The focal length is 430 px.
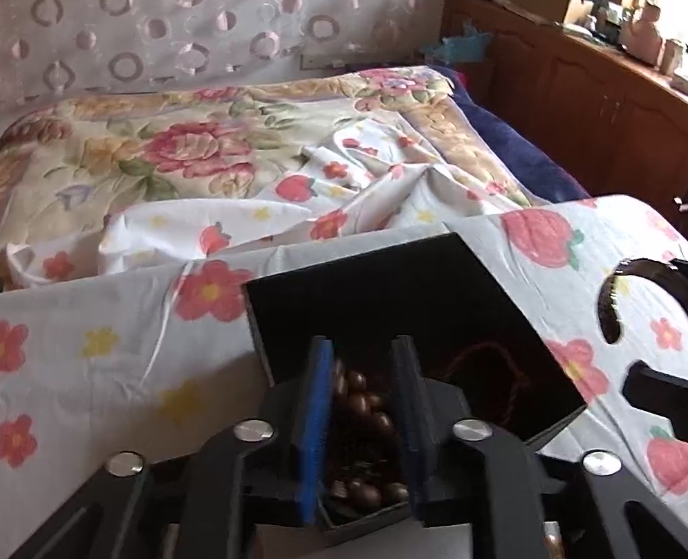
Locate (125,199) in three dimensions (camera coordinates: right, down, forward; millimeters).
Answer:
(-441, -152, 764)

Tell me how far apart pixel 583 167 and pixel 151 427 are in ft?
5.314

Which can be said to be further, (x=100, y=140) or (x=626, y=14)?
(x=626, y=14)

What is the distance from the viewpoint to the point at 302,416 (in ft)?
0.286

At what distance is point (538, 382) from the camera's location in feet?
0.633

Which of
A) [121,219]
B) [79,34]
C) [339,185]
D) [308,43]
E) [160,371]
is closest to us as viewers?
[160,371]

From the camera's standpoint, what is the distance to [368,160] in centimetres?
90.1

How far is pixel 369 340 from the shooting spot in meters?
0.252

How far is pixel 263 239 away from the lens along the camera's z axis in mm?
624

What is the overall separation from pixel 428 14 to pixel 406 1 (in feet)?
0.532

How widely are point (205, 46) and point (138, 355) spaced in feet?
6.023

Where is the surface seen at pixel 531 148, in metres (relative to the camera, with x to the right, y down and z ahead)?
(0.501, -0.344, 1.021)

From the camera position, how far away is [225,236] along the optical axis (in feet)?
2.098

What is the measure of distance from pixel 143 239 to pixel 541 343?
0.534 m

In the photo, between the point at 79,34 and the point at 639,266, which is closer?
the point at 639,266

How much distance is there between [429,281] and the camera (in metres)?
0.249

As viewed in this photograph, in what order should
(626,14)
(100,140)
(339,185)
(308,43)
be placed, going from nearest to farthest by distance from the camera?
(339,185)
(100,140)
(626,14)
(308,43)

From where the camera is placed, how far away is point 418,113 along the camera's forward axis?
108.7 centimetres

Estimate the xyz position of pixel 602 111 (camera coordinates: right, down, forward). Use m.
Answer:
(0.918, -0.582, 1.221)

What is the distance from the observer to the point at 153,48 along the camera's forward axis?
5.054ft

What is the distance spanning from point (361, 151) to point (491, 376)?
787 millimetres

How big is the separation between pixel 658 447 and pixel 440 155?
848mm

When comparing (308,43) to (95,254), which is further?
(308,43)
